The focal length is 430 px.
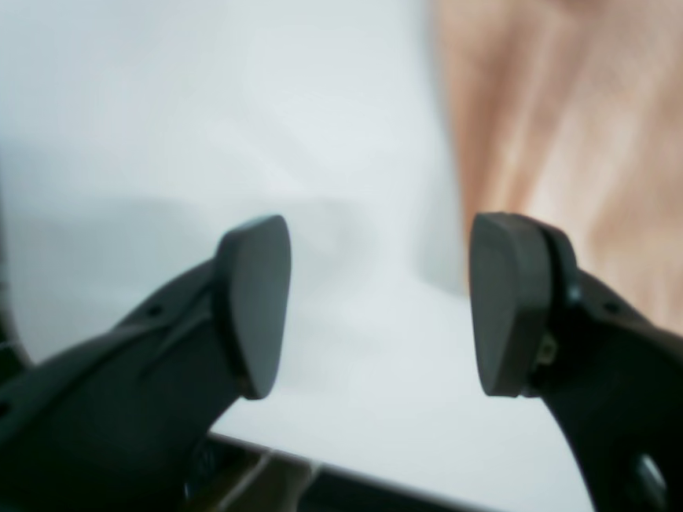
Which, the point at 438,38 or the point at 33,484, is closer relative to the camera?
the point at 33,484

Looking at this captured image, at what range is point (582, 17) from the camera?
14.5 cm

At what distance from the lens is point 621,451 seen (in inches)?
2.57

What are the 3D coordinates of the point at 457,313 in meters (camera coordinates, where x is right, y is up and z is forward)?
(0.049, -0.024, 0.176)

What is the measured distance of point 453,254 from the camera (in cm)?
17.4

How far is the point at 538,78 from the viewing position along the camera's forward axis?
15.5 centimetres

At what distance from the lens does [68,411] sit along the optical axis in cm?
6.1

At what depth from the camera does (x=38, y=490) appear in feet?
0.19

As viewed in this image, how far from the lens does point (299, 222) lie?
0.661 feet

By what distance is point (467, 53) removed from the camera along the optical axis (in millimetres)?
161

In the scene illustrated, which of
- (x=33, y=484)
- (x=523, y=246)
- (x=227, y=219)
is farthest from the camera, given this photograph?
(x=227, y=219)

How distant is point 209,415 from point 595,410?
0.241 ft

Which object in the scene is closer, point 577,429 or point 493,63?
point 577,429

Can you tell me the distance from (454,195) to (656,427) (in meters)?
0.12

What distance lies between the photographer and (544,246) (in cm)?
7.8

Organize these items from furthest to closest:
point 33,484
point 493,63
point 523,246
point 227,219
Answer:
point 227,219 > point 493,63 > point 523,246 > point 33,484

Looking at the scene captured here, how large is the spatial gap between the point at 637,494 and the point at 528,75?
14.3 centimetres

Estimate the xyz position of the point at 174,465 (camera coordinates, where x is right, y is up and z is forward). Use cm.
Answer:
(-3.0, -3.8, 7.9)

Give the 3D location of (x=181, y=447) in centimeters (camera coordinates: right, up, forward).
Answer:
(-2.9, -3.5, 8.1)

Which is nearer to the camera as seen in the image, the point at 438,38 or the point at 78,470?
the point at 78,470

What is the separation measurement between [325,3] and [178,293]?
5.84 inches

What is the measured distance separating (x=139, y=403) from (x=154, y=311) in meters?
0.02

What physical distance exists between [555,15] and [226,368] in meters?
0.16
